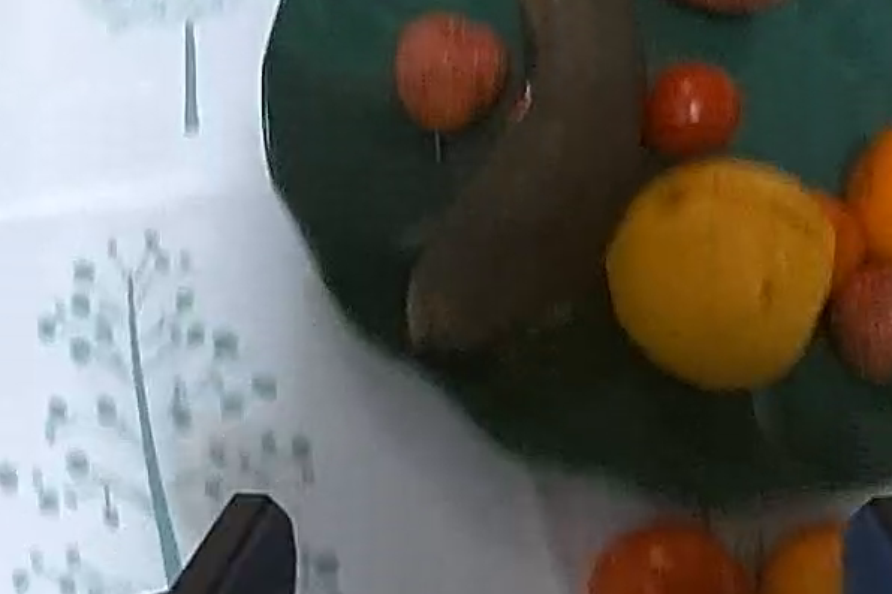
Is the yellow fruit @ (716, 264) narrow enough for a 1 in grip?
no
Could you check if the dark green plate @ (858, 54) is to the left or right of the yellow fruit @ (716, 264) in this image?
right
Toward the yellow fruit @ (716, 264): does the dark green plate @ (858, 54) go closer to the camera or farther from the camera?
closer
To place the yellow fruit @ (716, 264) at the dark green plate @ (858, 54), would a person move it down or up in the picture?
up
